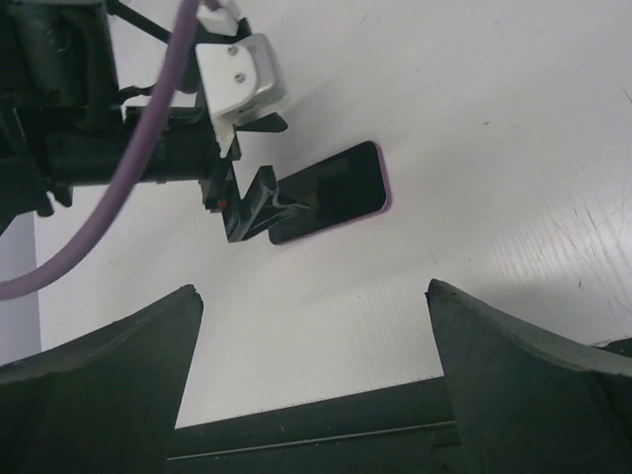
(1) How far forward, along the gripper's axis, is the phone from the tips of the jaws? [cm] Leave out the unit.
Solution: 20.1
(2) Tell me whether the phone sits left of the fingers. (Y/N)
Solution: N
